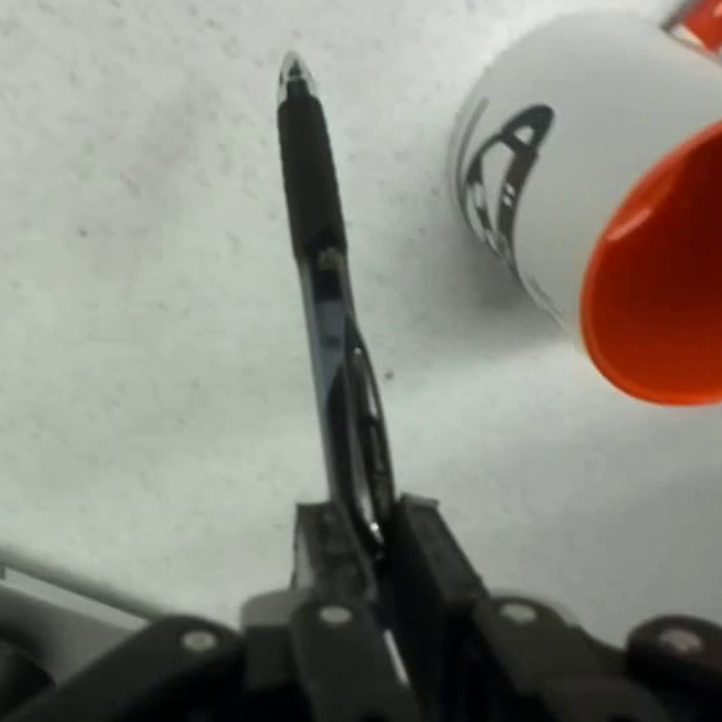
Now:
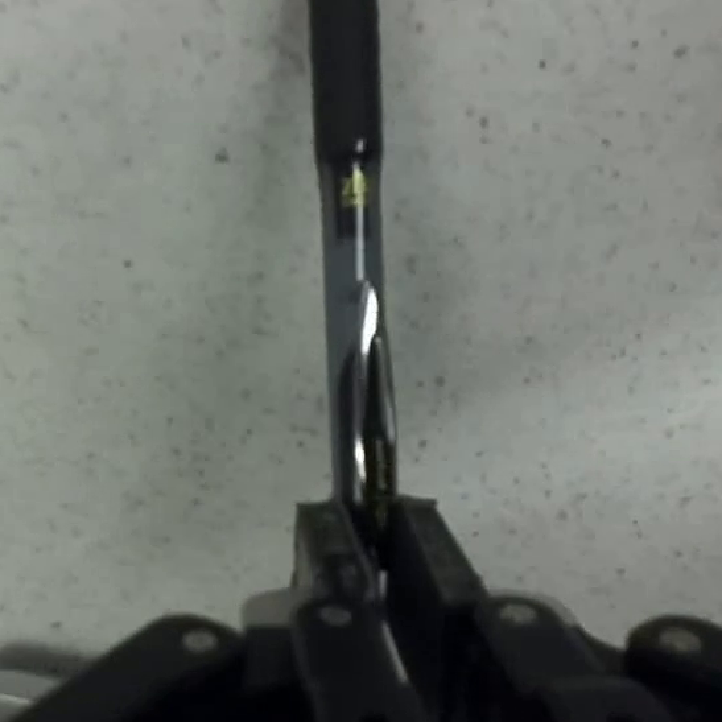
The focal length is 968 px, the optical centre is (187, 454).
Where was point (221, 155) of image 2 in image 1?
[82, 232]
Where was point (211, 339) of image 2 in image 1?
[60, 337]
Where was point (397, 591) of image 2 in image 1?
on the gripper
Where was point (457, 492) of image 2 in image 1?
[199, 453]
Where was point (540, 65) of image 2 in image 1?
[270, 217]
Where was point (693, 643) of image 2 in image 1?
on the gripper
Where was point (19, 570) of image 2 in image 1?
out of view
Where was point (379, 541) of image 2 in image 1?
on the gripper
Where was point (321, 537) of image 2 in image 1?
on the gripper
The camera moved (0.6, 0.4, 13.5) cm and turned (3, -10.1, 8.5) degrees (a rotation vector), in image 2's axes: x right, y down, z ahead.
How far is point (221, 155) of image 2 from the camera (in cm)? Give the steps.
Same point in image 1: (82, 232)
Lens distortion: small
Corrected for the turn = (82, 232) rotated by (-3, 10.1, -8.5) degrees = (225, 291)
Parallax in y = 291 − 155 = 136 px
Pixels from centre = 291 − 454 = -163 px
Depth = (focal length × move down − pixels from centre × move ahead) ÷ parallax = (968 × 0.4 − (-163) × 13.5) ÷ 136 = (387.2 − (-2200.5)) ÷ 136 = 2587.7 ÷ 136 = 19.0 cm
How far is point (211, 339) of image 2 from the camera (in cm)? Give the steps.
Same point in image 1: (60, 337)
Lens distortion: small
Corrected for the turn = (60, 337) rotated by (-3, 10.1, -8.5) degrees = (219, 396)
Parallax in y = 396 − 339 = 57 px
Pixels from centre = 396 − 454 = -58 px
Depth = (focal length × move down − pixels from centre × move ahead) ÷ parallax = (968 × 0.4 − (-58) × 13.5) ÷ 57 = (387.2 − (-783)) ÷ 57 = 1170.2 ÷ 57 = 20.5 cm
